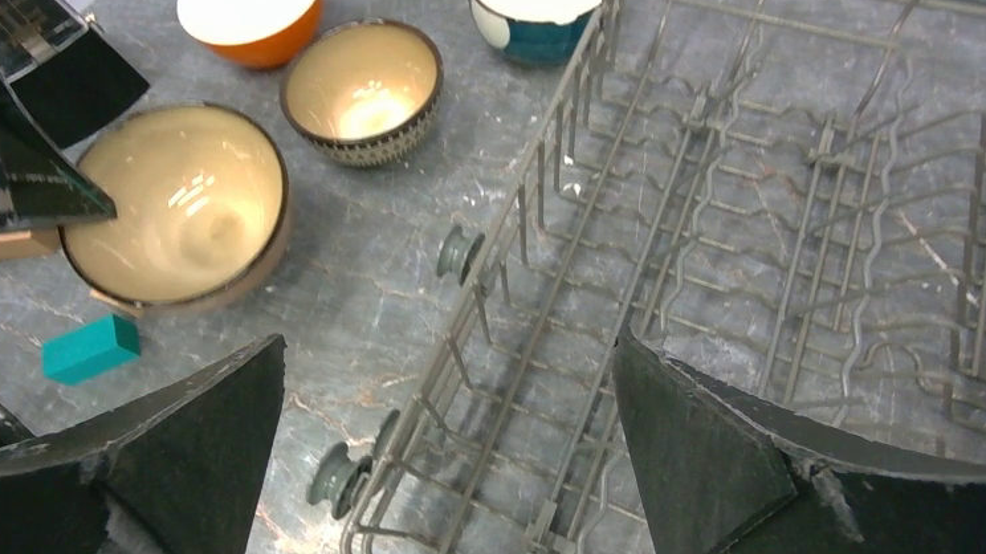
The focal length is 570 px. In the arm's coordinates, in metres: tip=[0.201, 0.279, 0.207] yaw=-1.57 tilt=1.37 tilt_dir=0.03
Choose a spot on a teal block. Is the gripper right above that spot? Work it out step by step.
Teal block: pixel (84, 353)
Where the gripper would land: (498, 470)
Offset right in the image ≈ -0.258 m
Offset up in the image ≈ 0.072 m
Image right, in the arm's axes = (cos(yaw), sin(yaw)) = (cos(-1.57), sin(-1.57)) = (0.001, -1.000)
Image up, in the arm's axes = (-sin(yaw), cos(yaw)) = (1.000, 0.001)
Move = offset right * image right + offset up * image up = -0.258 * (0.001, -1.000) + 0.072 * (1.000, 0.001) = (0.072, 0.258) m
Goal = tip + move = (0.201, 0.279) + (0.072, 0.258) = (0.273, 0.537) m
Length of the move = sqrt(0.072^2 + 0.258^2) = 0.268 m
Lined up (within 0.02 m)? 0.268 >= 0.02, so no
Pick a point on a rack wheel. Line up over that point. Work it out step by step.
Rack wheel: pixel (342, 472)
Where the gripper would land: (498, 470)
Offset right in the image ≈ -0.060 m
Offset up in the image ≈ -0.014 m
Image right, in the arm's axes = (cos(yaw), sin(yaw)) = (cos(-1.57), sin(-1.57)) = (0.001, -1.000)
Image up, in the arm's axes = (-sin(yaw), cos(yaw)) = (1.000, 0.001)
Move = offset right * image right + offset up * image up = -0.060 * (0.001, -1.000) + (-0.014) * (1.000, 0.001) = (-0.014, 0.060) m
Goal = tip + move = (0.201, 0.279) + (-0.014, 0.060) = (0.187, 0.339) m
Length of the move = sqrt((-0.014)^2 + 0.060^2) = 0.062 m
Lined up to begin with (within 0.02 m)? 0.062 >= 0.02, so no
